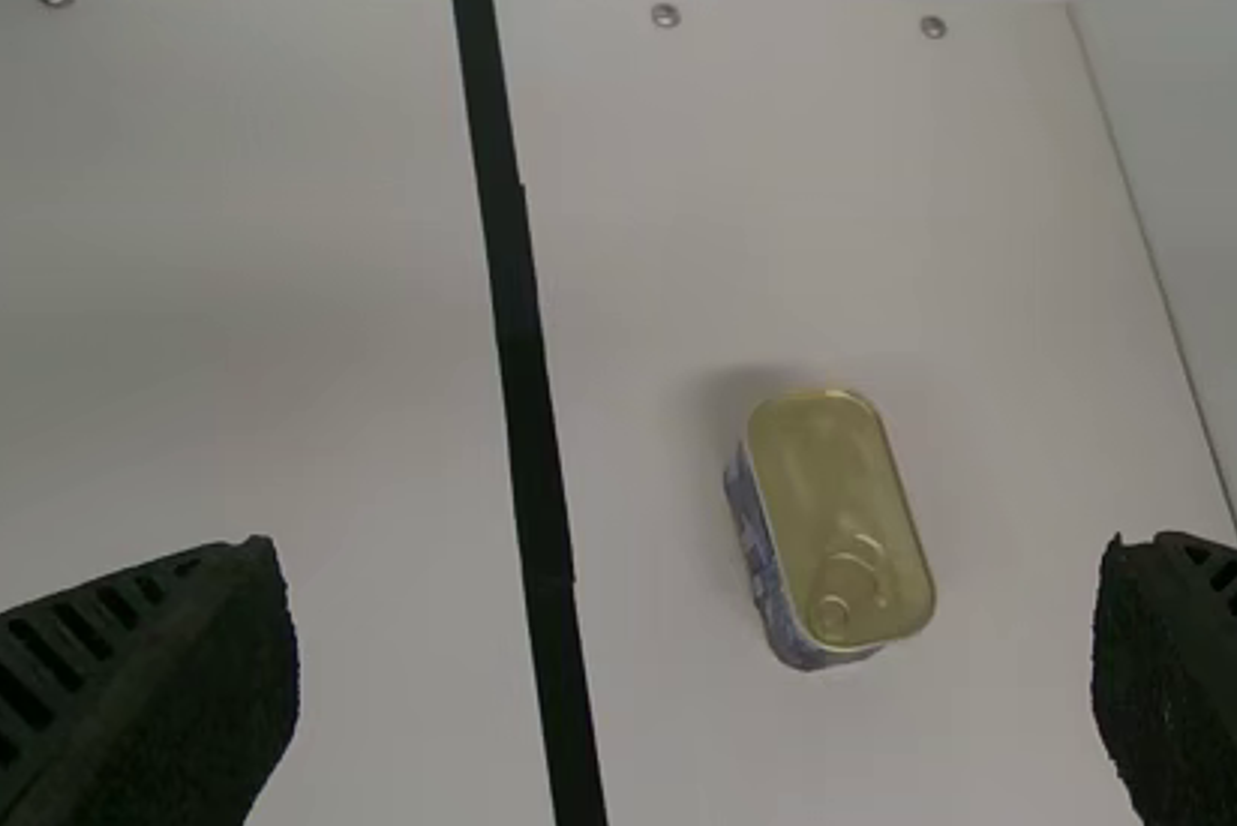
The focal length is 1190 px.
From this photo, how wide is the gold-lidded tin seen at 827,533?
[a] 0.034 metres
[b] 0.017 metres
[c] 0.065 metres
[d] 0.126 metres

c

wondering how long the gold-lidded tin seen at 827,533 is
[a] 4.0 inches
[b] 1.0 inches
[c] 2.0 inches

a

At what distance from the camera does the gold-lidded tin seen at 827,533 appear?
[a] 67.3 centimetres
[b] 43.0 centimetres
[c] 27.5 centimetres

b

